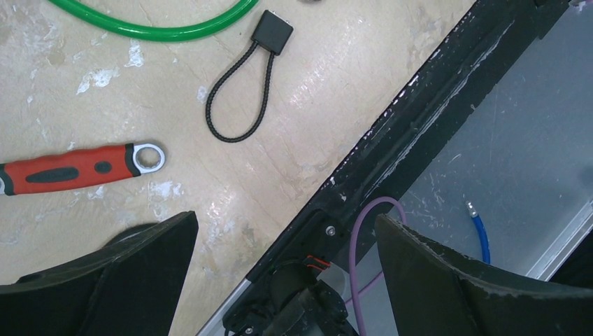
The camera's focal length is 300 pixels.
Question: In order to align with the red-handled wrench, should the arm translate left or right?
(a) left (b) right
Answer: a

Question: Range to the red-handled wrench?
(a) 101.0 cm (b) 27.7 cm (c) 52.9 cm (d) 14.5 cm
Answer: b

